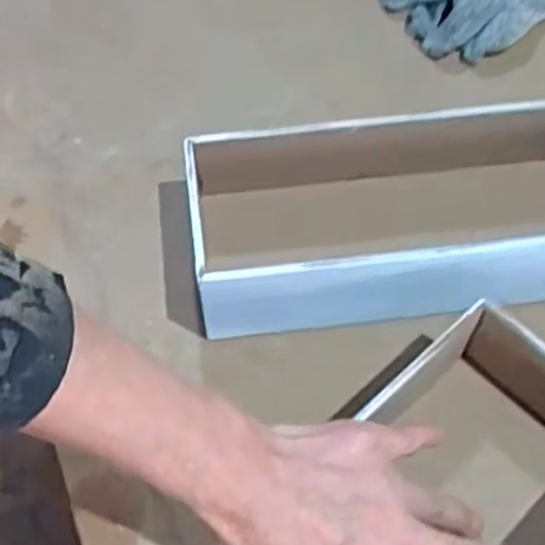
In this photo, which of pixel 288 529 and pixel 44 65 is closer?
pixel 288 529

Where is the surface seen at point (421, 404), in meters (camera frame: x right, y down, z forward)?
(0.081, 0.072, 0.444)

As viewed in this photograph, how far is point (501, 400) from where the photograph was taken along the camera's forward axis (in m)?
0.447

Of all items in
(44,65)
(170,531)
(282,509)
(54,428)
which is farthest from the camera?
(44,65)

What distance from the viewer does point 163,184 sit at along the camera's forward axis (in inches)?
21.84

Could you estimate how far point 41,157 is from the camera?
55.1cm

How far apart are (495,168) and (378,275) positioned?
15.0 cm

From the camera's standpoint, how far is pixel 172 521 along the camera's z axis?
423mm

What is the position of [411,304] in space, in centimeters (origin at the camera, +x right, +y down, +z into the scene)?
(8.1, 1.9, 47.7)

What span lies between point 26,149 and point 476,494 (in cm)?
36.4

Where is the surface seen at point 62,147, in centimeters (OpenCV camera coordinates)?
(-14.7, -8.7, 56.1)

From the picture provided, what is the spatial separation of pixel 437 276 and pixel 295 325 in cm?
8.7

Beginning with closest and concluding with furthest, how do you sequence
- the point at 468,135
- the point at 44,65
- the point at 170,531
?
the point at 170,531
the point at 468,135
the point at 44,65

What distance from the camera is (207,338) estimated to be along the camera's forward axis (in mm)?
479

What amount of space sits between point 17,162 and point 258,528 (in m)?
0.322

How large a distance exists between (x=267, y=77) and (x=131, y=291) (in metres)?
0.205

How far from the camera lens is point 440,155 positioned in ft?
1.704

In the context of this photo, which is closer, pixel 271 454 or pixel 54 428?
pixel 54 428

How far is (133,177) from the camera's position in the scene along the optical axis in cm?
53.6

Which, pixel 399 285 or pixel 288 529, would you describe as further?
pixel 399 285

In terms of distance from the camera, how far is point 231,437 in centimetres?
32.9

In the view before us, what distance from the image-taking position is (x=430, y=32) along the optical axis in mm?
604

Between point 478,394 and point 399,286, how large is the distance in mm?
73
